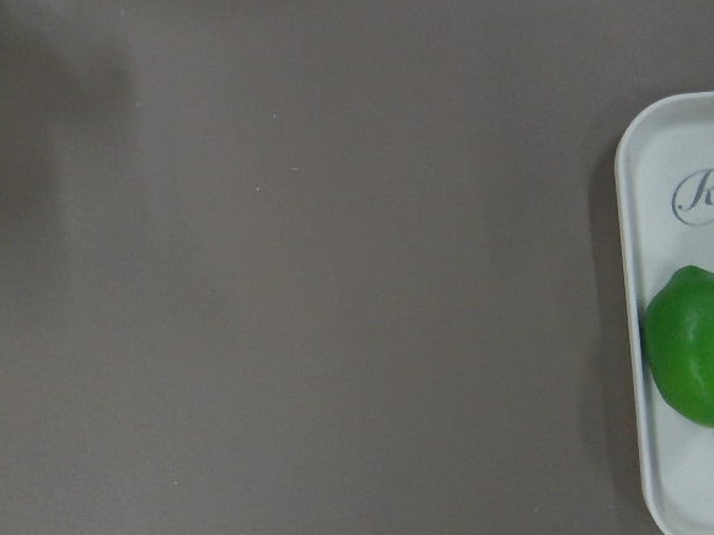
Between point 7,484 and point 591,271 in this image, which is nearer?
point 591,271

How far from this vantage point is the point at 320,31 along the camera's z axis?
1.003 feet

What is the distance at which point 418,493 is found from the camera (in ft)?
0.974

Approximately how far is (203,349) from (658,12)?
0.285m

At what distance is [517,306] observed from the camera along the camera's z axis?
0.966ft

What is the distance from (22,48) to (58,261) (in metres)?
0.112

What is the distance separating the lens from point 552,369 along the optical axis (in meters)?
0.293

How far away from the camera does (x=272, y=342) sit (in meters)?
0.304

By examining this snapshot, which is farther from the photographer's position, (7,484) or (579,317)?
(7,484)

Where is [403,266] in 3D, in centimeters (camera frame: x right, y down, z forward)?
(2.3, 0.0, 30.0)

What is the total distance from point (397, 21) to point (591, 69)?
101mm

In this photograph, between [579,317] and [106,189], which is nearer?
[579,317]

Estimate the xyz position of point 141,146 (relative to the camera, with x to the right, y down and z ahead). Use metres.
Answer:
(-0.109, -0.062, 0.312)

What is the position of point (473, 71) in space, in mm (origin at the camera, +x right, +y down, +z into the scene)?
(59, -99, 299)

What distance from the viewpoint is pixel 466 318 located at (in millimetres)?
297

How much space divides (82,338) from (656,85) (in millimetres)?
316

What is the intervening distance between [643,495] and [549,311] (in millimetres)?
102

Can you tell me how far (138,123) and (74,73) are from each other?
4.3 centimetres

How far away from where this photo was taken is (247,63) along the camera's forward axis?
1.012 feet

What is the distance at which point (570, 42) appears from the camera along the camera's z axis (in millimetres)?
295

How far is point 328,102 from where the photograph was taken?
30.5 cm
